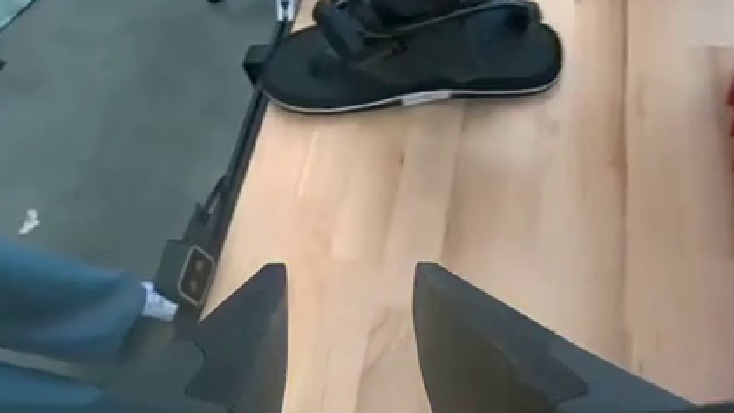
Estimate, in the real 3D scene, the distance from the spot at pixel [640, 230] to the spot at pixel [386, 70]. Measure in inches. Straight line: 10.0 in.
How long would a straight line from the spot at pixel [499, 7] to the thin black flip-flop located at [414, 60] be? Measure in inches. Somewhere around 3.7 in.
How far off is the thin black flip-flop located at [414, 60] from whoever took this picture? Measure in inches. Depth: 20.8 in.
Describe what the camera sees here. A gripper's two dark jaws are open above a pale wooden tabletop, with dark footwear near the top of the view and a bit of something red at the right edge. Along the table's left edge are a cable and a power outlet, with a grey floor beyond. Part of someone's blue-clothed leg shows at the lower left.
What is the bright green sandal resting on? The sandal is black, not bright green, and it's resting on a light wooden surface.
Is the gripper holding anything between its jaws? No, the jaws are empty.
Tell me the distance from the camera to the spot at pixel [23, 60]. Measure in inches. 76.2 in, roughly.
